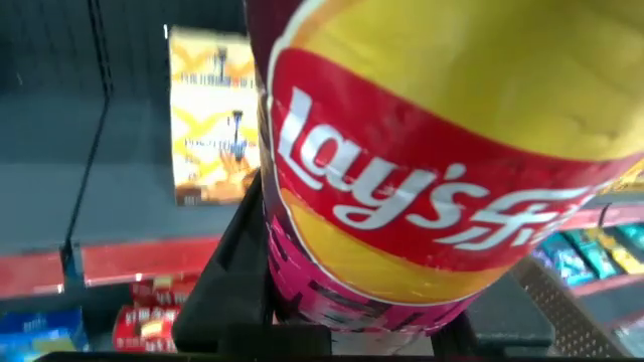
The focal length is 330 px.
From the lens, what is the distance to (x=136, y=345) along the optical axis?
1.863ft

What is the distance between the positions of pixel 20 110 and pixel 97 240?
26.1 cm

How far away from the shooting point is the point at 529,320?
7.6 centimetres

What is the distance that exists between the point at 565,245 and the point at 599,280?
0.127 m

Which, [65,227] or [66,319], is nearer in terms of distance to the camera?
[65,227]

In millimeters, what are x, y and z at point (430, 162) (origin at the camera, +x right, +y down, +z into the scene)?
(15, -2, 44)

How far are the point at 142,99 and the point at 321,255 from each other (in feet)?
1.865

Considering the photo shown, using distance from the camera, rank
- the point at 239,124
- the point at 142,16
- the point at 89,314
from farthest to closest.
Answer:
the point at 89,314
the point at 142,16
the point at 239,124

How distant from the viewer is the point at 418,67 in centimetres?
3.8

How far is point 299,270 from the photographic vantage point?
68 millimetres

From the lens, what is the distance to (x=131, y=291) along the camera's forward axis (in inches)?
23.55

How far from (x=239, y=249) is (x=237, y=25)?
493 mm

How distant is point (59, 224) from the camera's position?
1.133ft

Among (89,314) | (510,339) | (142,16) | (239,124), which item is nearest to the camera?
(510,339)

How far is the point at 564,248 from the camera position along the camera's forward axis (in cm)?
106.8

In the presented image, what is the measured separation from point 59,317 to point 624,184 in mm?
1044

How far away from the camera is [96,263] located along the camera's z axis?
33.9cm

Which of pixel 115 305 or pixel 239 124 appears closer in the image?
pixel 239 124

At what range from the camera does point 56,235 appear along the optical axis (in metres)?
0.336

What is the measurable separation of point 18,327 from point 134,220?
0.343 m

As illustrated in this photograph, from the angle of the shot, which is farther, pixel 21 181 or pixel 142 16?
pixel 142 16

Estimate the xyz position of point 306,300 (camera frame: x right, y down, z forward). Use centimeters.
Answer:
(-0.2, 2.6, 7.2)

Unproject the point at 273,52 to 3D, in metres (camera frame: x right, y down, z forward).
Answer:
(-0.006, -0.018, 0.046)
